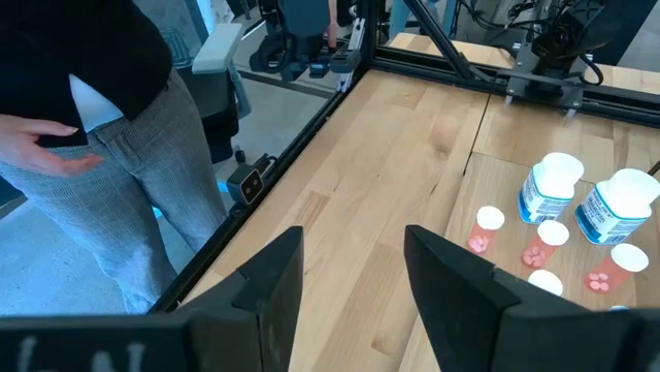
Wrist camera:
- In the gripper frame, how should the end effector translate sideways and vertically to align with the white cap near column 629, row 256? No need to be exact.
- 0.27 m right; 0.12 m down.
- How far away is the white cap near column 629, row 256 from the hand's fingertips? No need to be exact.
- 0.34 m.
